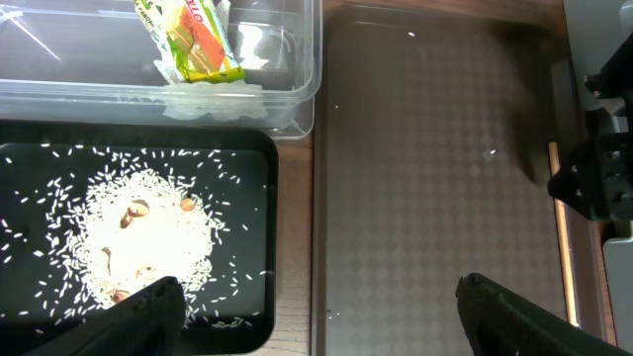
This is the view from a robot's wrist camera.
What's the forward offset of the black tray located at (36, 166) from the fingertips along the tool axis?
That'd be 20 cm.
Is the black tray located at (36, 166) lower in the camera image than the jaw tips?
No.
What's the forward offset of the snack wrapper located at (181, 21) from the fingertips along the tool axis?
That'd be 21 cm.
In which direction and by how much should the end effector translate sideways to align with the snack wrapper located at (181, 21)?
For the snack wrapper located at (181, 21): 11 cm to the left.
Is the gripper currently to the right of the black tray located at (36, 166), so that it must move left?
Yes
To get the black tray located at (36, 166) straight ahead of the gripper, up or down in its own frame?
To aim directly at the black tray located at (36, 166), the end effector must shift, in its own frame, down.
